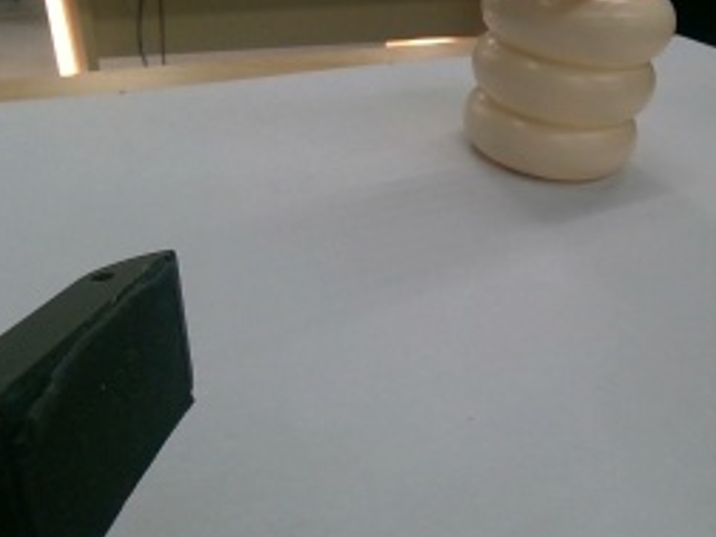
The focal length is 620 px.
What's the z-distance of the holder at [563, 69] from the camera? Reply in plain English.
Roughly 11.8 in from the viewpoint.
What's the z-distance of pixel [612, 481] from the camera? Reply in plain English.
Roughly 7.1 in from the viewpoint.
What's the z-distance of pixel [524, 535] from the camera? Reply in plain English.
Roughly 6.5 in from the viewpoint.
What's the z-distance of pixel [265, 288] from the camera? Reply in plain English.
Roughly 9.8 in from the viewpoint.
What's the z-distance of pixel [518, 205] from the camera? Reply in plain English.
Roughly 12.4 in from the viewpoint.
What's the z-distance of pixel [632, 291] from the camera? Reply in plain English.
Roughly 10.3 in from the viewpoint.
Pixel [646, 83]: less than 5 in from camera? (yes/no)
no
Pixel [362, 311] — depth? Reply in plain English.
The depth is 9.5 in.
